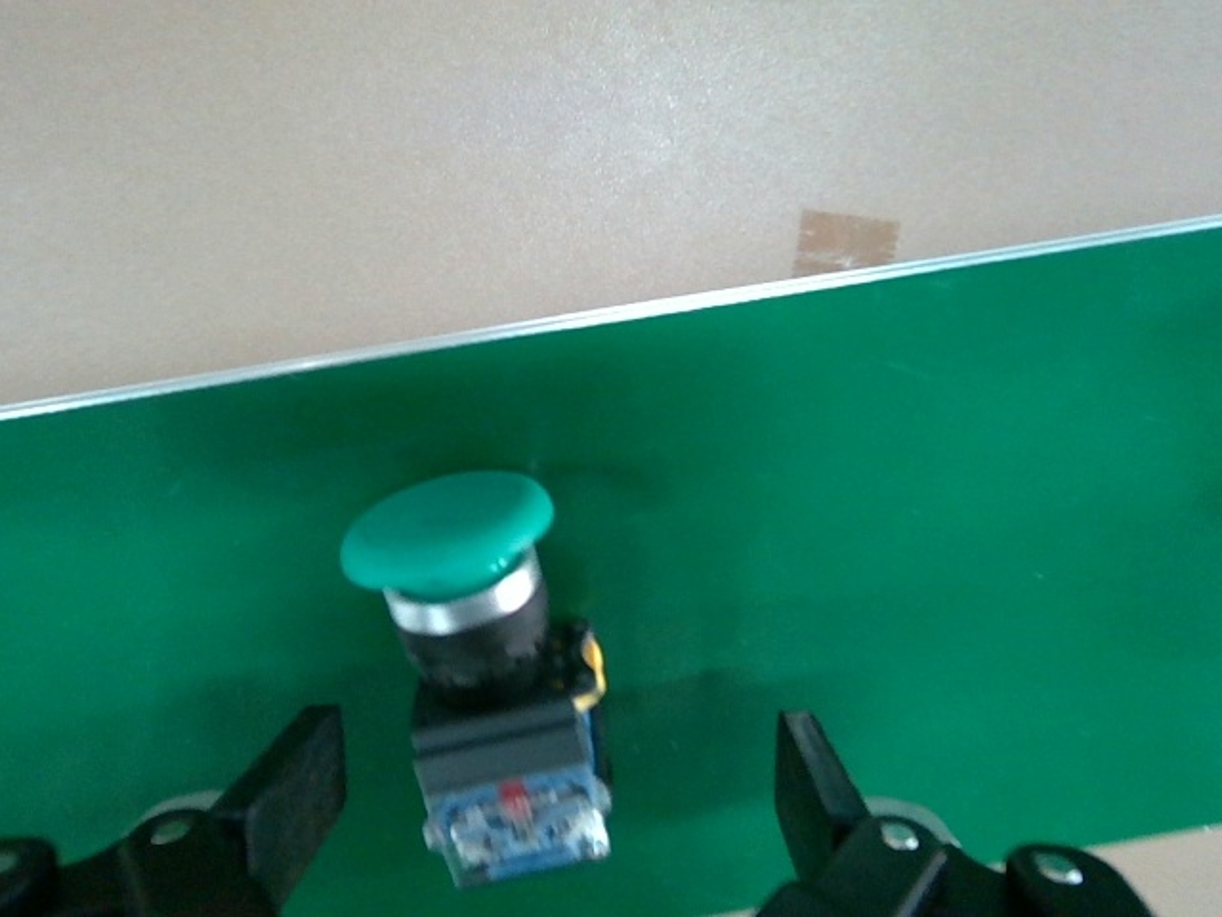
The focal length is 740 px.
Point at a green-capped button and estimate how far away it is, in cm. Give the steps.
Position in the image: (451, 533)
Edges: (344, 572), (551, 503)
Size in pixels = sqrt((551 - 344)**2 + (572 - 503)**2) = 218 px
Real size ~ 4.2 cm
Depth = focal length * real size / size in pixels = 740 * 4.2 / 218 = 14.3 cm
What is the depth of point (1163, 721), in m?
0.177
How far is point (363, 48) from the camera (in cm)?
19.3
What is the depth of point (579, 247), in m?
0.210
